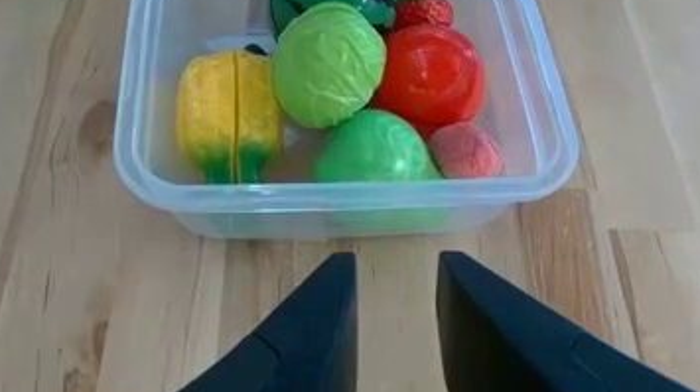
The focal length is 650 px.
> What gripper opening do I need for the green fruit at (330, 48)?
0.048 m
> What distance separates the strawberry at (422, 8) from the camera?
0.321 m
